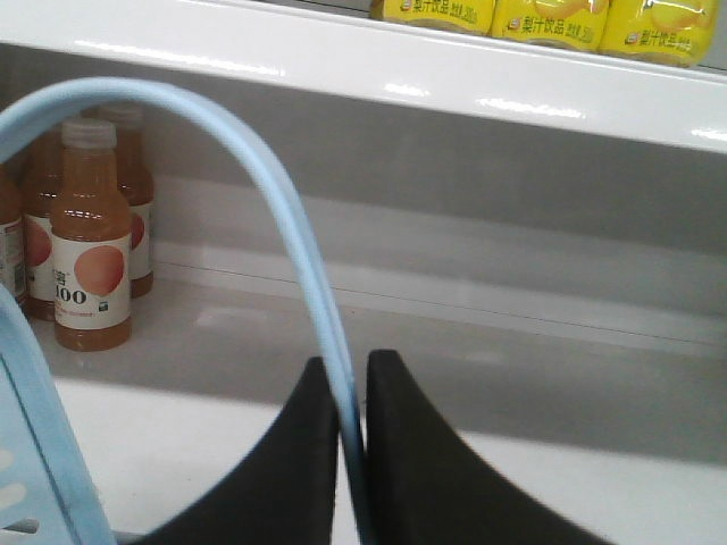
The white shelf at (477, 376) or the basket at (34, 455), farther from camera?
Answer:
The white shelf
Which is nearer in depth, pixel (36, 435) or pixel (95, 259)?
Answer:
Pixel (36, 435)
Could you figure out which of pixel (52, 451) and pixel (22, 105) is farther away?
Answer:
Pixel (52, 451)
